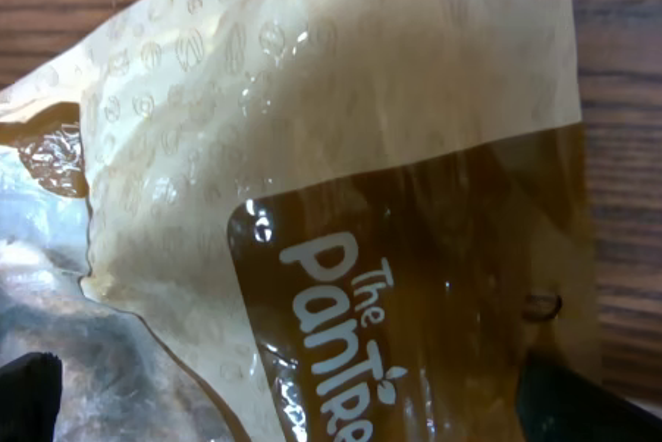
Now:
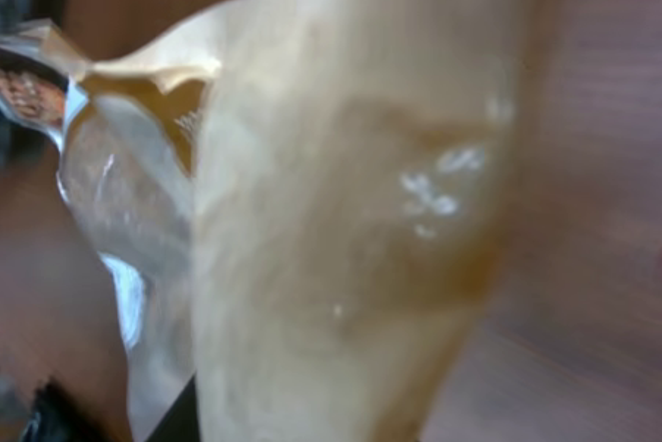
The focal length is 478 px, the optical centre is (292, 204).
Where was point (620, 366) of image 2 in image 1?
out of view
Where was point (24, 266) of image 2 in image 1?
out of view
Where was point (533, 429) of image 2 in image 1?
on the gripper
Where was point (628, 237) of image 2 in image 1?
out of view
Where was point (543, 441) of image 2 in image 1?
on the gripper
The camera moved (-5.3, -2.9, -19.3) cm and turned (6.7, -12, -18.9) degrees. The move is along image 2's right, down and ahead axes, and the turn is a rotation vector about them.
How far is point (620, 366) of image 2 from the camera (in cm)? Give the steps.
Same point in image 1: out of view, so can't triangulate
Estimated depth ≈ 23.6 cm
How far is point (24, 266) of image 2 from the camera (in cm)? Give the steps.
Same point in image 1: out of view, so can't triangulate
Estimated depth ≈ 59.1 cm
